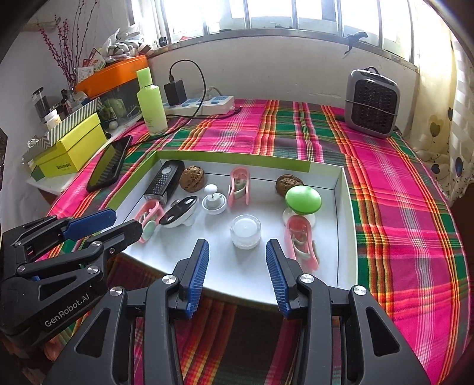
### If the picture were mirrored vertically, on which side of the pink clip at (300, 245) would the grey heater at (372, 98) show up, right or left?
Right.

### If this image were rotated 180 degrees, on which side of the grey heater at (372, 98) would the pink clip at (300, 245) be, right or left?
Right.

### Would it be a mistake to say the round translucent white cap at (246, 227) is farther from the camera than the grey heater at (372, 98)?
Yes.

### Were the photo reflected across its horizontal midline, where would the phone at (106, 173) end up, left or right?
Left.

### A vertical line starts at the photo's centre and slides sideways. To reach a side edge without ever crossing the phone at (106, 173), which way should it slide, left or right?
Right.

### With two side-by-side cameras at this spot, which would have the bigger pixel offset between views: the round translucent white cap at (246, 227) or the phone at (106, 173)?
The round translucent white cap.

